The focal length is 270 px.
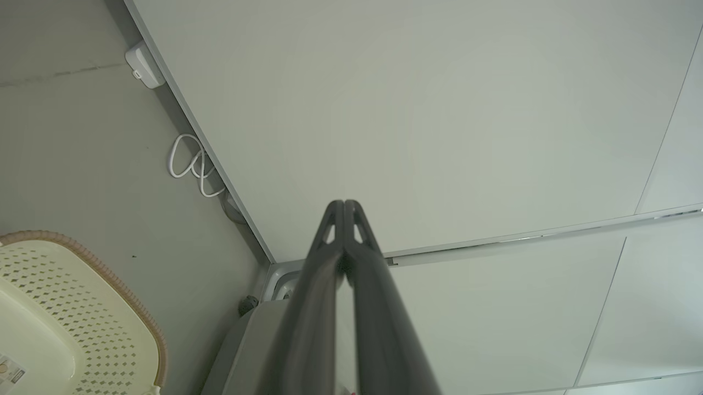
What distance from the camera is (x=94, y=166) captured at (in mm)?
485

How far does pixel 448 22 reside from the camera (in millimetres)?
544

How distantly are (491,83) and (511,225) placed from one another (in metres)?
0.447

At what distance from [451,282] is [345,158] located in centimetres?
60.8

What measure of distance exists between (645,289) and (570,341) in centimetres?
36.6

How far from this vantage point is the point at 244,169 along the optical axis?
29.48 inches

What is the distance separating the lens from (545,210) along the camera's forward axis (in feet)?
2.572

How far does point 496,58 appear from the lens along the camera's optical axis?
576 millimetres

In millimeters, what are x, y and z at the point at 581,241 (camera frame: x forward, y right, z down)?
(821, 726, 166)

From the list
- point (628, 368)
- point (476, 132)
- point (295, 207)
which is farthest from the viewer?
point (628, 368)

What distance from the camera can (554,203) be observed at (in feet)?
2.519

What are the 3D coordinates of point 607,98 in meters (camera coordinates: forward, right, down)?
(0.608, 0.606, -0.216)

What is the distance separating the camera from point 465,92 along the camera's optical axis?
617mm

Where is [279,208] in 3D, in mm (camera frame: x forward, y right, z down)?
(818, -221, 58)

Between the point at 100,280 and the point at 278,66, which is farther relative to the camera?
the point at 278,66

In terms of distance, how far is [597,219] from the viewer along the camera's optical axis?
0.791 metres

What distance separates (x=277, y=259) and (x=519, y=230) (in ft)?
2.643

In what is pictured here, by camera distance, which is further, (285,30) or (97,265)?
(285,30)

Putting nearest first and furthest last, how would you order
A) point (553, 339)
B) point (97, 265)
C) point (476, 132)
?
point (97, 265), point (476, 132), point (553, 339)

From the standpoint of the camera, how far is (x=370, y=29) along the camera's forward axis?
0.556m

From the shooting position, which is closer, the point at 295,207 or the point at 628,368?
the point at 295,207

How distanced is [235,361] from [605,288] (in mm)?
1219

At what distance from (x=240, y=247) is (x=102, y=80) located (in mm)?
571
